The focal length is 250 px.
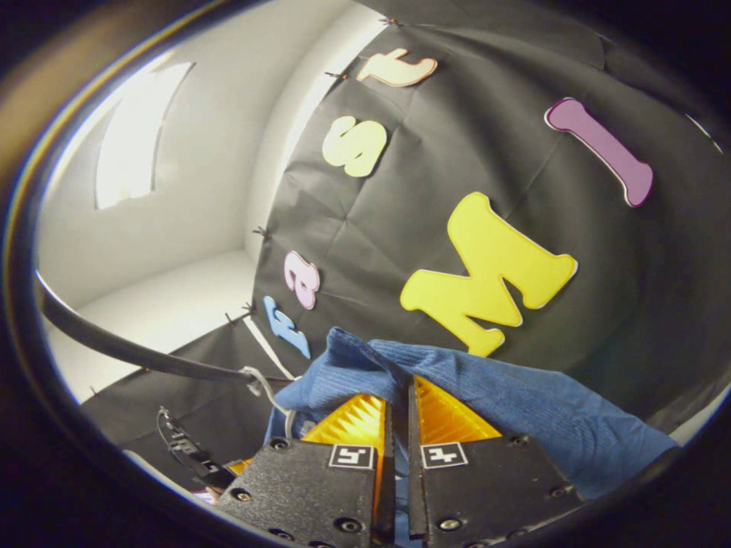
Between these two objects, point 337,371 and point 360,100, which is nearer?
point 337,371

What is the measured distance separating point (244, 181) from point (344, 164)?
4.675 feet

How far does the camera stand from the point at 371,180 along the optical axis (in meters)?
0.604

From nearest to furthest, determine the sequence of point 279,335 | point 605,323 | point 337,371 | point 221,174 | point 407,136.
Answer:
point 337,371 → point 605,323 → point 407,136 → point 279,335 → point 221,174

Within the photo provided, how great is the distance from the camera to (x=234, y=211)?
1.782m

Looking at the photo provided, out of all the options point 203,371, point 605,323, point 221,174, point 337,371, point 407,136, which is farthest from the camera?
point 221,174

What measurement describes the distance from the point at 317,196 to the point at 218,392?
4.496 ft

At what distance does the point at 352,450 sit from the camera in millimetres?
61

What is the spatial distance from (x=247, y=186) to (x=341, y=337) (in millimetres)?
2012

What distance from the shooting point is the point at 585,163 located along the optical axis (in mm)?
278

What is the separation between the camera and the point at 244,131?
4.262 ft

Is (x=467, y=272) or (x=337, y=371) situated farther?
(x=467, y=272)

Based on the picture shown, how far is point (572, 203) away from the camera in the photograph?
32.3cm

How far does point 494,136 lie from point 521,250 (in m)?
0.288

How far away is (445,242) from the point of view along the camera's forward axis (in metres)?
0.515

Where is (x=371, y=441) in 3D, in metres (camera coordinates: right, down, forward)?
(-0.001, 0.071, 0.072)

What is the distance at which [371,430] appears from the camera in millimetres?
80

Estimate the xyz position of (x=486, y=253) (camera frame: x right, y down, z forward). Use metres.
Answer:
(0.249, -0.049, 0.459)

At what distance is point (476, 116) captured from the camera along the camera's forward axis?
1.292 feet

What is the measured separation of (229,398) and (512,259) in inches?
60.75

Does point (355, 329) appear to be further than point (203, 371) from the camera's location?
Yes

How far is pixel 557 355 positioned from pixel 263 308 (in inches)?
45.00

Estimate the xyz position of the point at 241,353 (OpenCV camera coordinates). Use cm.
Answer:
(-66.7, 45.9, 109.8)
